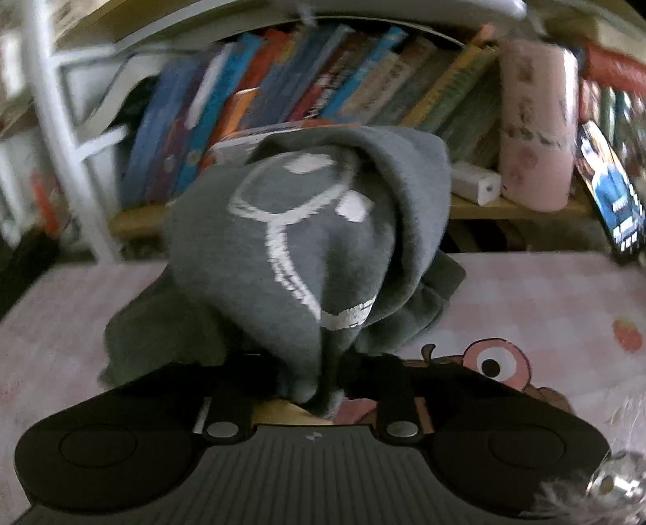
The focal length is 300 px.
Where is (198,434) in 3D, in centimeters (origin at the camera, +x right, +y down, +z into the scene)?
(-2.5, 3.5, 5.2)

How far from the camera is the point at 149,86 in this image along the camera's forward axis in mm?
303

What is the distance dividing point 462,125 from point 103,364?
1.402 feet

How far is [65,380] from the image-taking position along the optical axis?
0.19m

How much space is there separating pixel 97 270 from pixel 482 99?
20.99 inches

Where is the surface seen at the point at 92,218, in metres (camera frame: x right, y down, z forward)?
(-0.314, -0.062, 0.327)

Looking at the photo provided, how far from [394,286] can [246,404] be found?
9.4 centimetres

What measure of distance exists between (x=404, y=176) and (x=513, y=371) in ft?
0.48

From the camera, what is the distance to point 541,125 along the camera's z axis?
0.655 ft

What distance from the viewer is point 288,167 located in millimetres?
126

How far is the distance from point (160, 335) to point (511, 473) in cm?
19.0

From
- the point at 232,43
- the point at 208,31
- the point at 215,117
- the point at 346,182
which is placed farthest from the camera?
the point at 208,31

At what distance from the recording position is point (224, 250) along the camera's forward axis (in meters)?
0.10

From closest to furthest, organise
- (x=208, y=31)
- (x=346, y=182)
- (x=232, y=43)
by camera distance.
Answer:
(x=346, y=182) < (x=232, y=43) < (x=208, y=31)

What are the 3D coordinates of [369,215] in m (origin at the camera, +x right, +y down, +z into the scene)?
(0.020, -0.020, 0.128)

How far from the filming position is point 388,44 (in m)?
0.25

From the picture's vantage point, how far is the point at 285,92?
297mm

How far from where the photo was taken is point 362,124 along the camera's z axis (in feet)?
0.99

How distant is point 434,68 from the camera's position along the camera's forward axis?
0.26 meters

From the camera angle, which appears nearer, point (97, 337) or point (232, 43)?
point (97, 337)

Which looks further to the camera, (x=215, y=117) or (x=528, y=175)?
(x=215, y=117)

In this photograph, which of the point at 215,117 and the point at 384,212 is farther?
the point at 215,117

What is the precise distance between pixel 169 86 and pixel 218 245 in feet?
1.13
